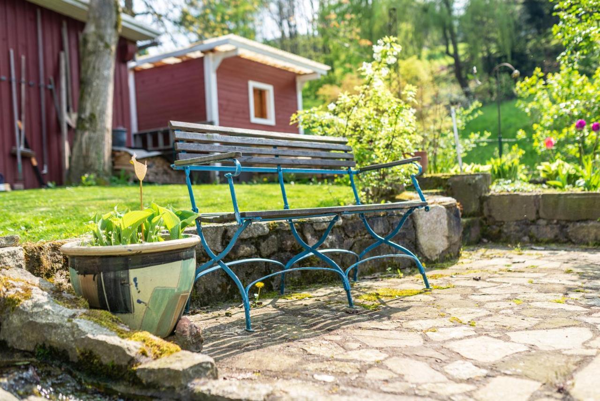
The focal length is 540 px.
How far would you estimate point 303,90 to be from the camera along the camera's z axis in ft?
80.1

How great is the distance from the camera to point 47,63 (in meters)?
9.66

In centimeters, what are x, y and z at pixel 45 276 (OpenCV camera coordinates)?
(-120, 36, 254)

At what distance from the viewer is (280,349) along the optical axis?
229 centimetres

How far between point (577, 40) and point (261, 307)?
215 inches

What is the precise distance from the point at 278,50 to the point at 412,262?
28.9 ft

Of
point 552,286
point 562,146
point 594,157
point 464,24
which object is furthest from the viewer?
point 464,24

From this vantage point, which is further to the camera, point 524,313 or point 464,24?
point 464,24

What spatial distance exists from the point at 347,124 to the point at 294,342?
278cm

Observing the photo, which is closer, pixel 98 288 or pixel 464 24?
pixel 98 288

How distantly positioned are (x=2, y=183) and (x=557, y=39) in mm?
8547

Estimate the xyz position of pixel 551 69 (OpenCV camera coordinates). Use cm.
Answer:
(992, -516, 2123)

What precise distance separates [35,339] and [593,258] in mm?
4422

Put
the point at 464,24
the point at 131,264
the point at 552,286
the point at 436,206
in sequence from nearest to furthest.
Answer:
1. the point at 131,264
2. the point at 552,286
3. the point at 436,206
4. the point at 464,24

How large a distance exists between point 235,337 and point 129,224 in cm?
72

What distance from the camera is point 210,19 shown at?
1612 cm

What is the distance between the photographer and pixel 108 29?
29.1 feet

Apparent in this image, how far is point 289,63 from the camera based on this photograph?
12.7 metres

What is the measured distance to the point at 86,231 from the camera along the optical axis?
3.21 metres

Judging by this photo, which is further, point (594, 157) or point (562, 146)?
point (562, 146)

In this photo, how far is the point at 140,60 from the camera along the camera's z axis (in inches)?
480

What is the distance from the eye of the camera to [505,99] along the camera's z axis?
25.6m

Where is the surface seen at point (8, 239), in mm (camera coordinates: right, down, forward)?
(-1309, 177, 2416)
